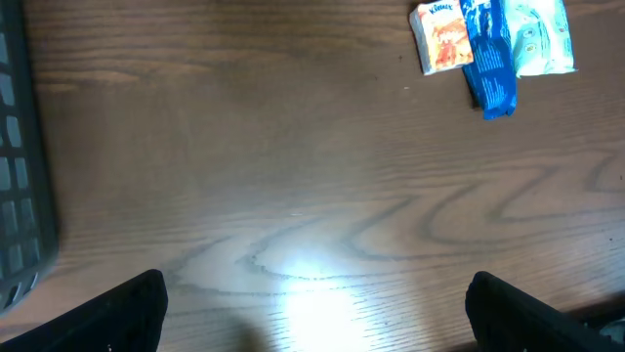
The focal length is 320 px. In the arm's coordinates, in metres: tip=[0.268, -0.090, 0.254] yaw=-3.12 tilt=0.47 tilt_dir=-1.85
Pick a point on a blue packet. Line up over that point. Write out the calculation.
Blue packet: at (489, 73)
Spot straight below the gripper: (277, 203)
Offset right in the image ≈ 0.240 m
Offset up in the image ≈ 0.153 m
Image right, in the arm's axes = (cos(yaw), sin(yaw)) = (cos(-3.12), sin(-3.12)) = (-1.000, -0.022)
Image up, in the arm's axes = (-sin(yaw), cos(yaw)) = (0.022, -1.000)
Move = offset right · image right + offset up · image up = 0.240 · (-1.000, -0.022) + 0.153 · (0.022, -1.000) = (-0.237, -0.158) m
Target = tip + move = (0.268, -0.090) + (-0.237, -0.158) = (0.031, -0.248) m
Length of the move = √((-0.237)² + (-0.158)²) = 0.285 m
Lined up already (within 0.02 m)? 0.285 ≥ 0.02, so no
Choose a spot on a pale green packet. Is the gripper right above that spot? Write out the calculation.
Pale green packet: at (534, 16)
Spot straight below the gripper: (277, 203)
Offset right in the image ≈ 0.299 m
Offset up in the image ≈ 0.225 m
Image right, in the arm's axes = (cos(yaw), sin(yaw)) = (cos(-3.12), sin(-3.12)) = (-1.000, -0.022)
Image up, in the arm's axes = (-sin(yaw), cos(yaw)) = (0.022, -1.000)
Move = offset right · image right + offset up · image up = 0.299 · (-1.000, -0.022) + 0.225 · (0.022, -1.000) = (-0.294, -0.232) m
Target = tip + move = (0.268, -0.090) + (-0.294, -0.232) = (-0.026, -0.322) m
Length of the move = √((-0.294)² + (-0.232)²) = 0.375 m
Lined up (within 0.02 m)? 0.375 ≥ 0.02, so no
